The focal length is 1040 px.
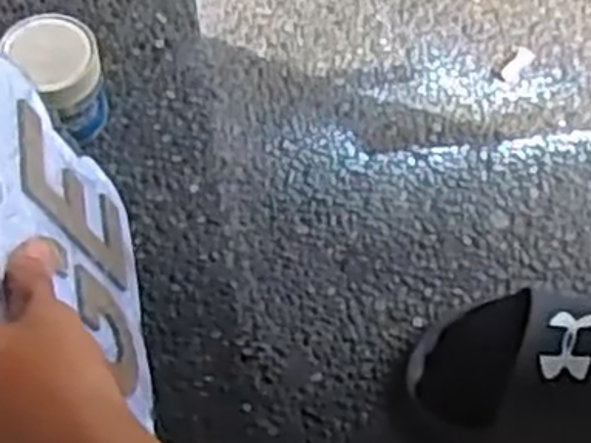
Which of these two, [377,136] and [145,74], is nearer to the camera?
[145,74]

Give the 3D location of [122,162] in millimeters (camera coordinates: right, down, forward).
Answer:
(-118, -40, 706)

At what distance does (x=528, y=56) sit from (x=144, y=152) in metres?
0.35

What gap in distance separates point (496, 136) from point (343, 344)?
22.4 cm

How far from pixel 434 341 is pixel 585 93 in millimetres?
273

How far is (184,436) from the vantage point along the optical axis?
0.62 meters

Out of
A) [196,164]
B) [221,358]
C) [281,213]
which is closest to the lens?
[221,358]

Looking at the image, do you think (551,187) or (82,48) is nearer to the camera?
(82,48)

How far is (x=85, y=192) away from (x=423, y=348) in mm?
288

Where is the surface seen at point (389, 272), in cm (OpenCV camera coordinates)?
(6.9, 3.7, 77.7)

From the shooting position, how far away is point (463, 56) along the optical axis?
2.906 ft

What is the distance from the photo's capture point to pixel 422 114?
0.85m

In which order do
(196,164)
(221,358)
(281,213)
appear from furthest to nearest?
(281,213) > (196,164) > (221,358)

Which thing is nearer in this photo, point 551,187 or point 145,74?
point 145,74

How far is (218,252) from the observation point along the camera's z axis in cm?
68.5

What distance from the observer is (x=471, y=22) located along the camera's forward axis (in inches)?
35.58

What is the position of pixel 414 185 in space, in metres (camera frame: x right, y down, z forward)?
(0.091, -0.027, 0.815)

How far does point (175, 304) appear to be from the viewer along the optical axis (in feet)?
2.16

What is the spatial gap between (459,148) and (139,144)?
10.41 inches

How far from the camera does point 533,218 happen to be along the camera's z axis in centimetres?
81.2

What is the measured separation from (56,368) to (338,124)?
51.9cm

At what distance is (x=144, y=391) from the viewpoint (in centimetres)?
52.9

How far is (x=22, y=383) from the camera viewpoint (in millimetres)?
344
